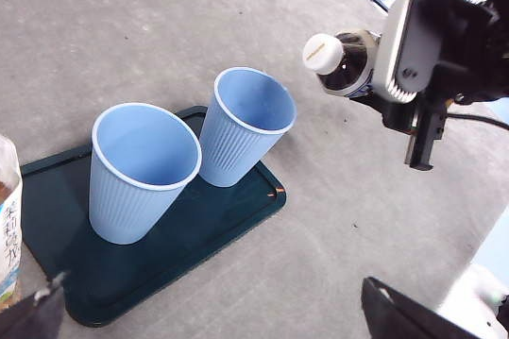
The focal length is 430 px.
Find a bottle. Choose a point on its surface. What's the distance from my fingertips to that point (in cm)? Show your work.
Where the fingertips would meet: at (217, 292), depth ≈ 12.3 cm
Bottle: at (342, 59), depth ≈ 32.8 cm
Ahead = object depth − fingertip depth = 32.8 − 12.3 = 20.5 cm
Right of the fingertips ≈ 9.7 cm
Down from the fingertips ≈ -12.9 cm
Distance = √(ahead² + right² + down²) = √(20.5² + 9.7² + (-12.9)²) = 26.1 cm
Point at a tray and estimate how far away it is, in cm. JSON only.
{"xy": [110, 278], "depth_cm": 36.6}
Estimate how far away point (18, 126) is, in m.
0.42
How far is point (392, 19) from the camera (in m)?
0.28
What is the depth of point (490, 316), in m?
0.51
